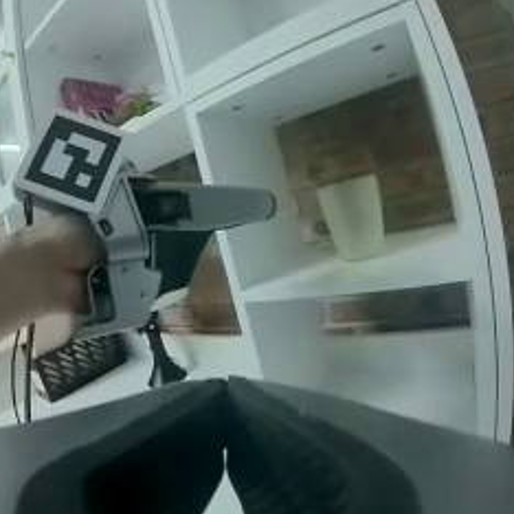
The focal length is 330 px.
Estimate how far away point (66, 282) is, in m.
0.224
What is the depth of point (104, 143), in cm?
21.8
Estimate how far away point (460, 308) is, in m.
0.514
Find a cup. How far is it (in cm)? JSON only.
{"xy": [352, 207], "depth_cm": 37.0}
